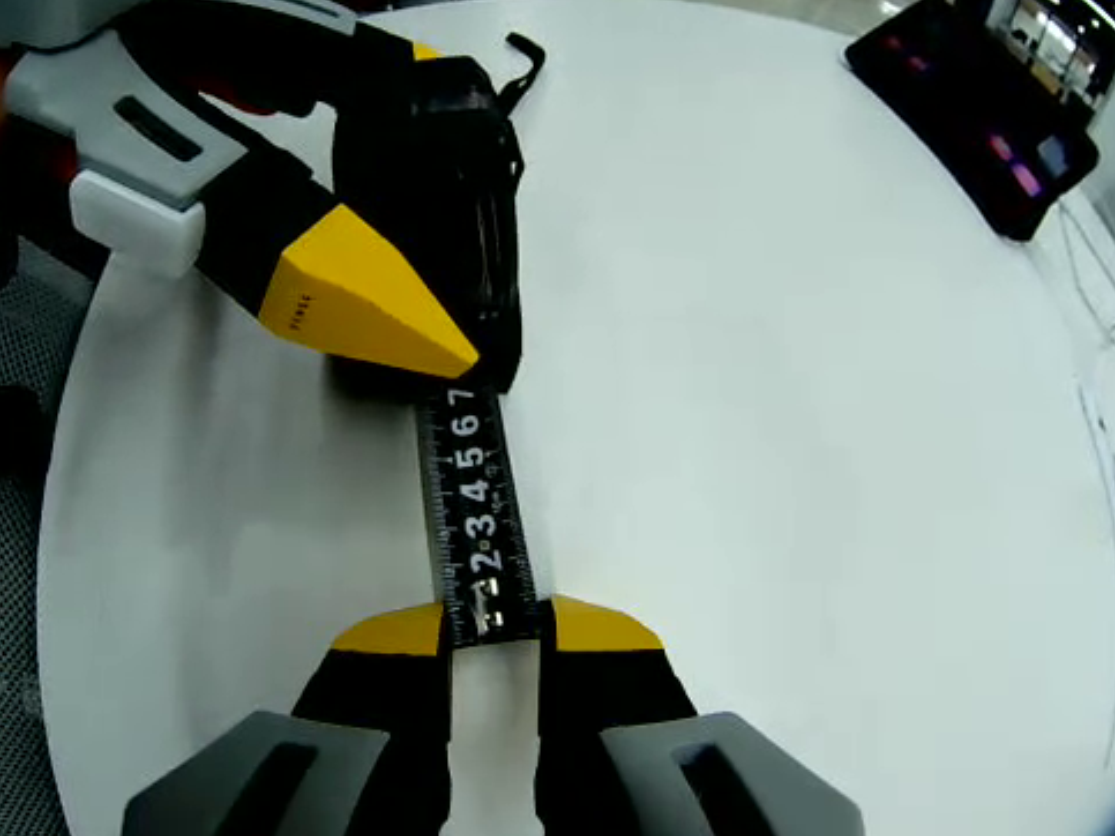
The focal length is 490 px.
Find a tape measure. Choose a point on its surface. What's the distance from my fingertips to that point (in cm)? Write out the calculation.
Where the fingertips would meet: at (509, 585), depth: about 12.5 cm
Tape measure: at (479, 543), depth: about 11.6 cm
Ahead = object depth - fingertip depth = 11.6 - 12.5 = -0.9 cm
Right of the fingertips: about -0.8 cm
Down from the fingertips: about -1.6 cm
Straight-line distance = sqrt(ahead^2 + right^2 + down^2) = sqrt((-0.9)^2 + (-0.8)^2 + (-1.6)^2) = 2.0 cm
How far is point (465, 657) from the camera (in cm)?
12.0
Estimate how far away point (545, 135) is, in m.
0.227
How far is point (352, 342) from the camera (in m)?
0.110
